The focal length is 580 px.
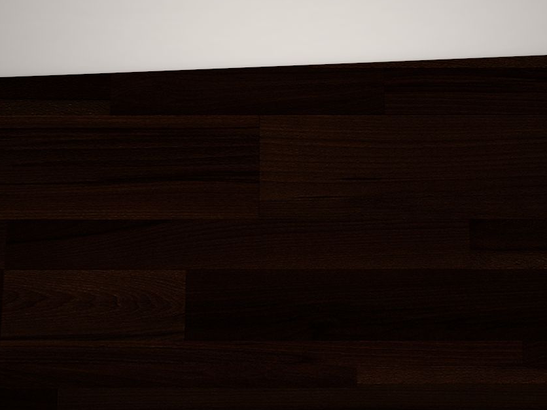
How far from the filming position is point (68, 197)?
18.9 inches

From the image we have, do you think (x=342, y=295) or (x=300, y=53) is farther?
(x=342, y=295)

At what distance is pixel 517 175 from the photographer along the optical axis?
18.6 inches

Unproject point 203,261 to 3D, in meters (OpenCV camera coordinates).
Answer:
(-0.06, 0.04, 0.48)

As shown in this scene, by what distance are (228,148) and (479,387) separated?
276 mm

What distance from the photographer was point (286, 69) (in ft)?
1.56

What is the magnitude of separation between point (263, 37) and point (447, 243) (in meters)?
0.26

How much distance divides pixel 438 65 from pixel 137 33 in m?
0.28

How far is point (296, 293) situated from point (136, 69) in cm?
22

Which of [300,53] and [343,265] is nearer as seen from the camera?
[300,53]

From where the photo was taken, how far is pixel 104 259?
480 mm

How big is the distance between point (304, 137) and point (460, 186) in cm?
13

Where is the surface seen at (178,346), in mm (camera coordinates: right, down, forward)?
(-76, 112, 479)

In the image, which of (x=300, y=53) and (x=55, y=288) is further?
(x=55, y=288)

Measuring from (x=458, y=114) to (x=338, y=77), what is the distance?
0.10 m

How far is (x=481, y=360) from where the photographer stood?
47 cm

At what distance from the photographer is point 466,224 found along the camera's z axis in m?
0.47

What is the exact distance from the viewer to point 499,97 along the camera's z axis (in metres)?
0.47

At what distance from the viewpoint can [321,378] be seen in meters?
0.48

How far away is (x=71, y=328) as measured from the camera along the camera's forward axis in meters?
0.48

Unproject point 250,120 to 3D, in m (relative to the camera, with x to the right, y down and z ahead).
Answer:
(-0.02, -0.07, 0.48)
